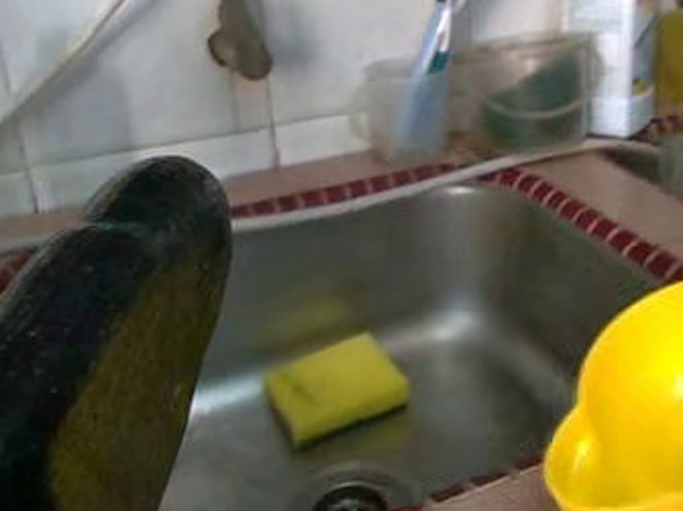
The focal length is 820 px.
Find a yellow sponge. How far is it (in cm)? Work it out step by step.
Location: (347, 383)
Opposite edges: (278, 411), (394, 365)
Apparent span = √((394 − 278)² + (411 − 365)²) = 125 px
Physical span ≈ 9.4 cm
Distance = focal length × physical span ÷ apparent span = 820 × 9.4 ÷ 125 = 61.7 cm
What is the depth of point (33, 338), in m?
0.064
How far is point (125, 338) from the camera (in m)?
0.070
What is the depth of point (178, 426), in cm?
8.5
